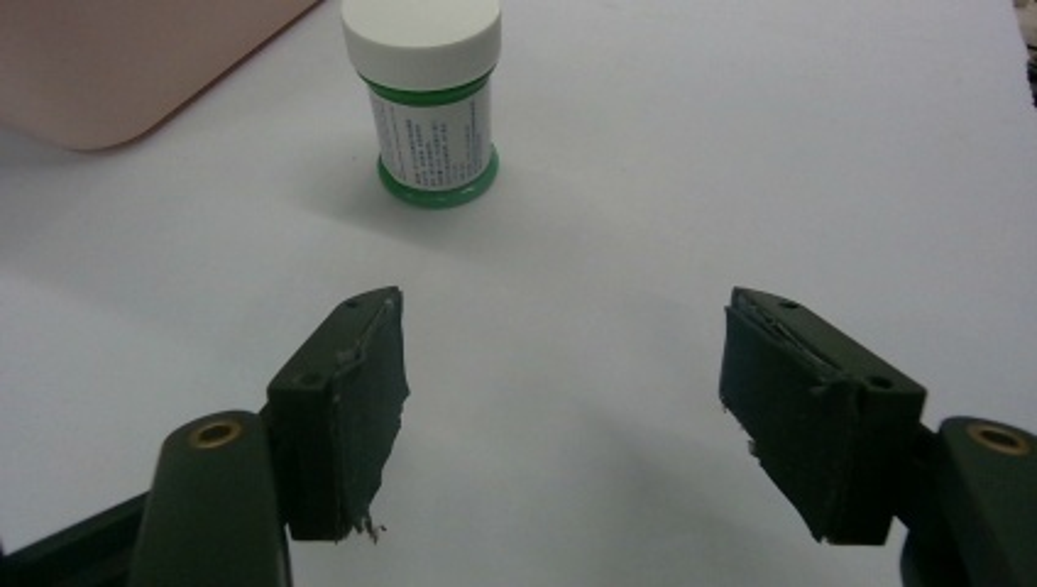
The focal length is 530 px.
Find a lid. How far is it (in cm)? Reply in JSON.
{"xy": [421, 42], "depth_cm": 12.5}
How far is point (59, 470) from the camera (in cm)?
12.1
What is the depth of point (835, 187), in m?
0.18
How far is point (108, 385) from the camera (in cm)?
13.3
